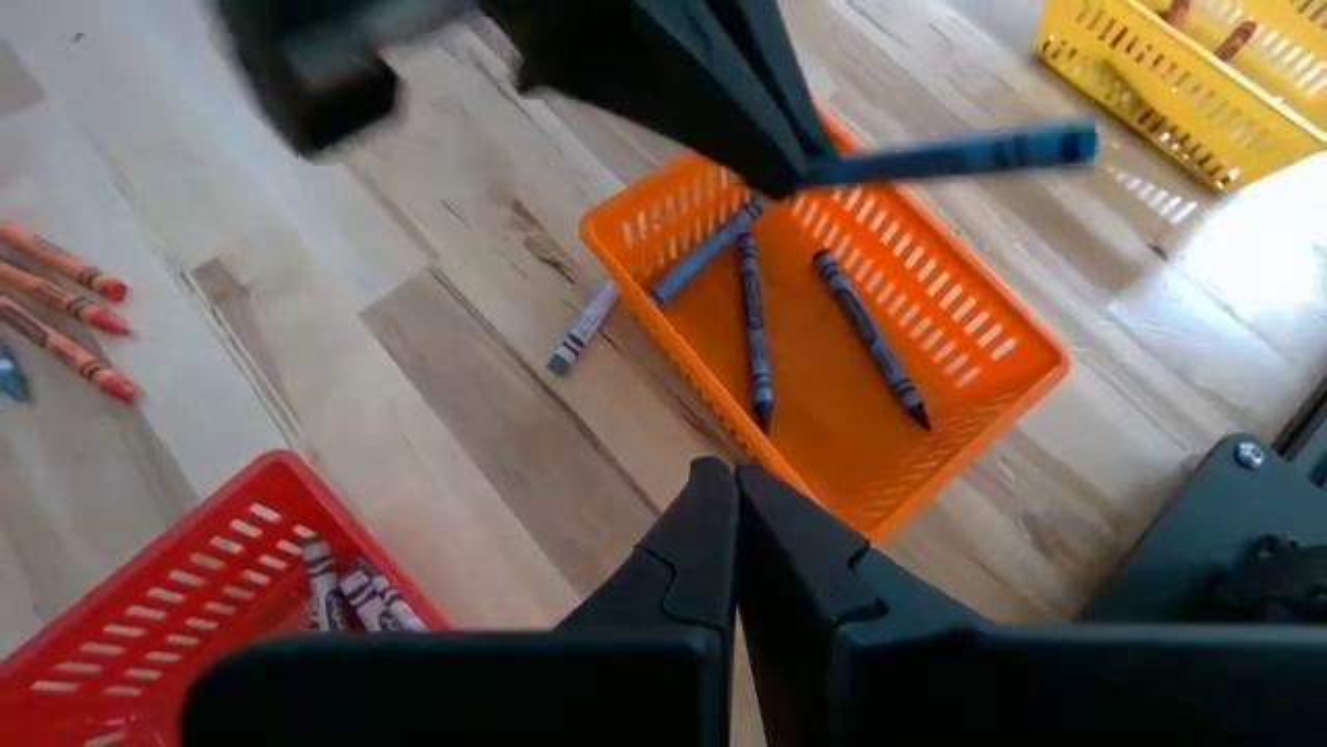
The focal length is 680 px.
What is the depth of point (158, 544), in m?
0.196
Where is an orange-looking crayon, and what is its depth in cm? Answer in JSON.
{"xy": [48, 339], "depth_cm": 26.7}
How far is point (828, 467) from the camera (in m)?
0.275
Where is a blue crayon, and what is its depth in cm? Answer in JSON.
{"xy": [1062, 144], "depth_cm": 12.0}
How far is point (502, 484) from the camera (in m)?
0.267
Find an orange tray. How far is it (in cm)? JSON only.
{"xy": [844, 447], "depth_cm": 27.8}
